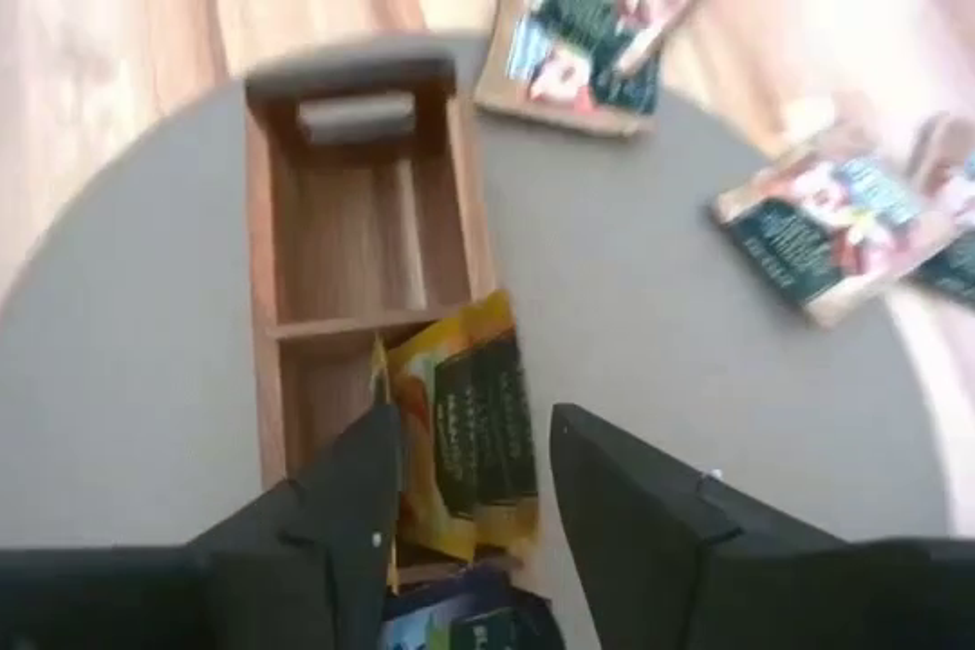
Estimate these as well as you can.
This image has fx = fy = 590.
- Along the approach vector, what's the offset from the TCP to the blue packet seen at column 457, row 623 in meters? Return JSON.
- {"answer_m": 0.023}
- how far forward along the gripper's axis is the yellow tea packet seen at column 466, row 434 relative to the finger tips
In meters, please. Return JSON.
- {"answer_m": 0.041}
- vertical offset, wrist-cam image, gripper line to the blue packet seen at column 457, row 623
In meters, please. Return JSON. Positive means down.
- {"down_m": 0.073}
